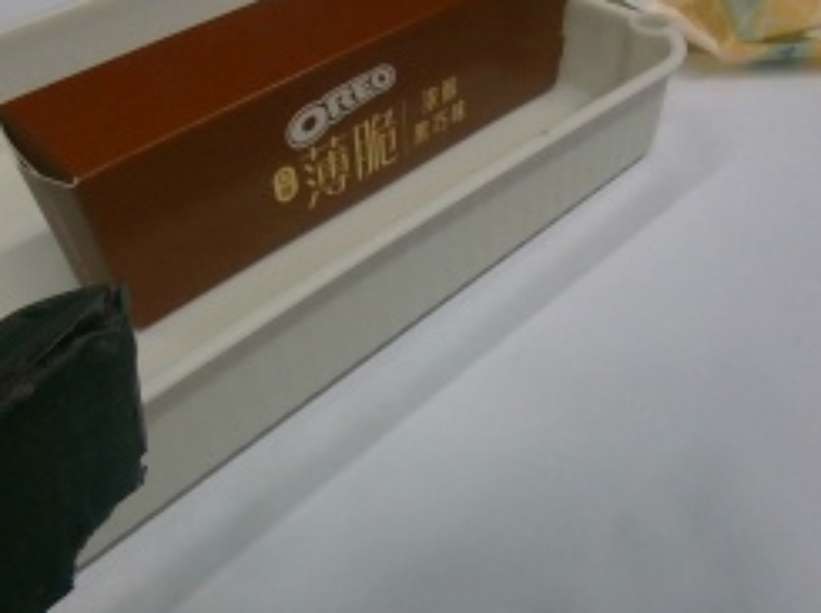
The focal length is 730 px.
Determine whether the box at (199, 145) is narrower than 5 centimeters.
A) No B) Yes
A)

